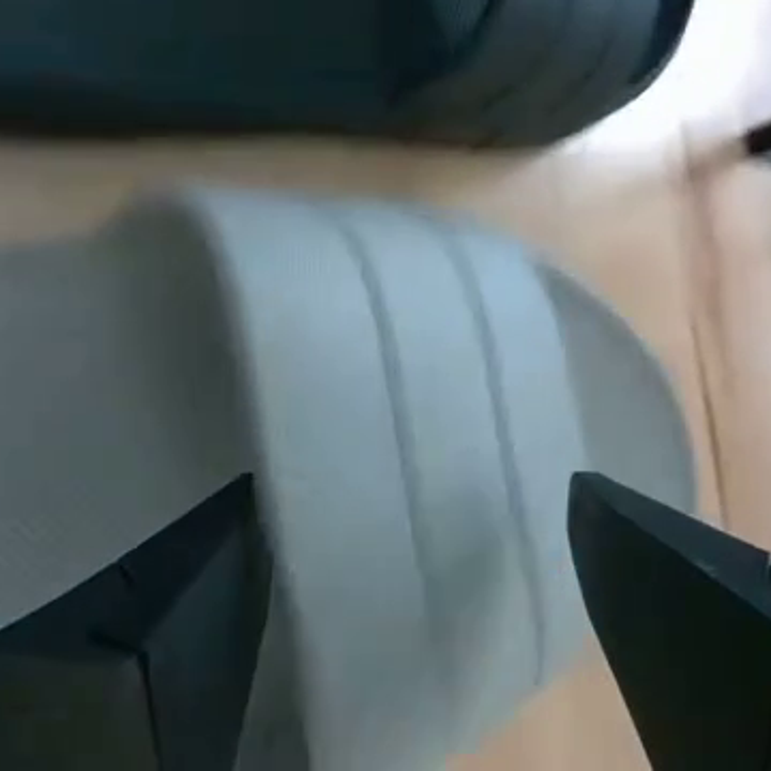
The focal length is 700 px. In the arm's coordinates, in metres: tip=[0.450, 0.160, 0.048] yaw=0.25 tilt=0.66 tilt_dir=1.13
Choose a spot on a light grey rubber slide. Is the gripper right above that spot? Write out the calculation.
Light grey rubber slide: at (399, 386)
Going straight down, the gripper lands at: (426, 502)
Error right in the image ~ -0.006 m
Error up in the image ~ 0.018 m
Image right, in the arm's axes = (cos(yaw), sin(yaw)) = (cos(0.25), sin(0.25)) = (0.969, 0.247)
Image up, in the arm's axes = (-sin(yaw), cos(yaw)) = (-0.247, 0.969)
Move = error right * image right + error up * image up = -0.006 * (0.969, 0.247) + 0.018 * (-0.247, 0.969) = (-0.010, 0.016) m
Target = tip + move = (0.450, 0.160) + (-0.010, 0.016) = (0.440, 0.176) m
Distance to move = sqrt((-0.010)**2 + 0.016**2) = 0.019 m
Lined up (within 0.02 m)? 0.019 < 0.02, so yes
